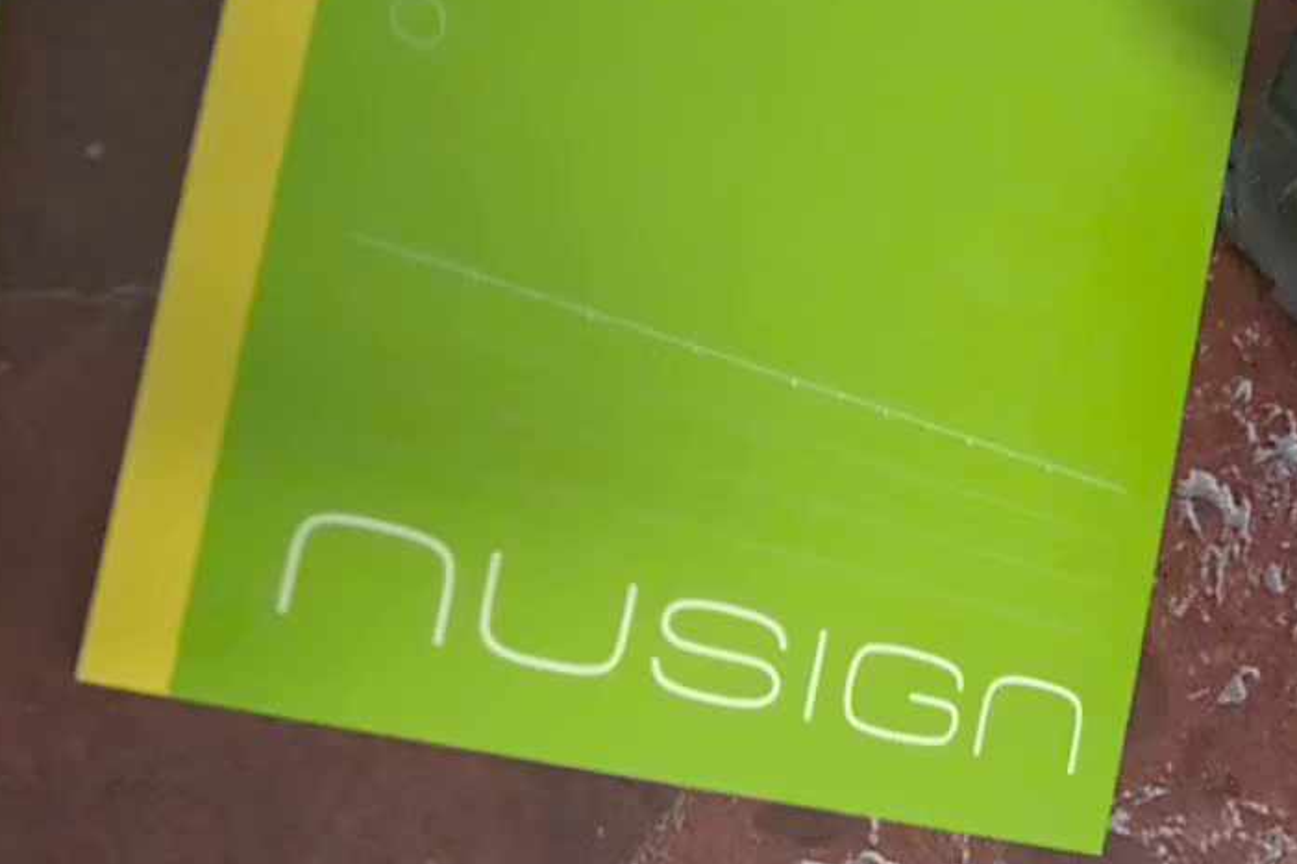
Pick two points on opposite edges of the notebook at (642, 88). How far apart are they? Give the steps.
Real size ≈ 15.4 cm
Endpoints: (224, 15), (1219, 189)
Apparent size = √((1219 - 224)² + (189 - 15)²) = 1010 px
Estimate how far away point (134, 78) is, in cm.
14.7
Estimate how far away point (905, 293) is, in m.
0.189
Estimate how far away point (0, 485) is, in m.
0.142
